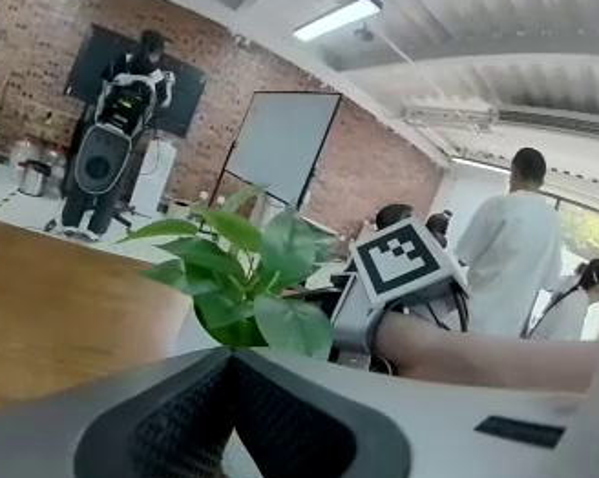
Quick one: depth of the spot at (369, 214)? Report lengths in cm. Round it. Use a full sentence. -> Looking through the camera, the spot at (369, 214) is about 504 centimeters away.
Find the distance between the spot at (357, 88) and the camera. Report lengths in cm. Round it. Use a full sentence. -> The camera sees the spot at (357, 88) at a depth of 405 centimeters.
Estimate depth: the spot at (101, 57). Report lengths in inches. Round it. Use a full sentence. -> In this image, the depth of the spot at (101, 57) is roughly 65 inches.
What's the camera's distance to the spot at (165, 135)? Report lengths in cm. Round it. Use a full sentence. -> The spot at (165, 135) sits 284 centimeters from the camera.
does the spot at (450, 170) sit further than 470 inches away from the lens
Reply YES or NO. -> NO.
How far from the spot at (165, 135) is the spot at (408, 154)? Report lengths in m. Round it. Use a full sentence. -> The actual distance between the spot at (408, 154) and the spot at (165, 135) is close to 4.30 meters.
